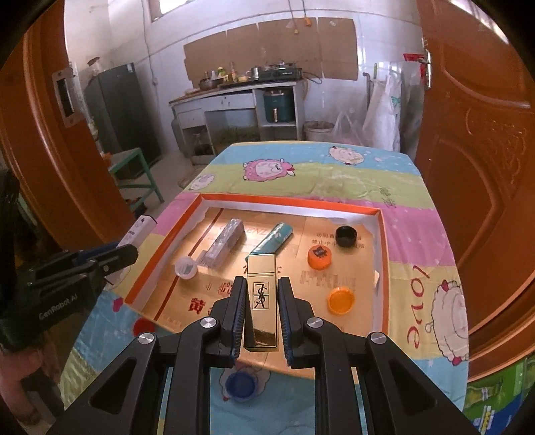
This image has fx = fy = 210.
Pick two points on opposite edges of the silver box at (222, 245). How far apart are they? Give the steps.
True size ≈ 8.2 cm
Edge pixels: (205, 266), (243, 223)
Apparent size = √((243 - 205)² + (266 - 223)²) = 57 px
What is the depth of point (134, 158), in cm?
208.5
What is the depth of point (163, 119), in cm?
223.5
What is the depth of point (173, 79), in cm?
181.4
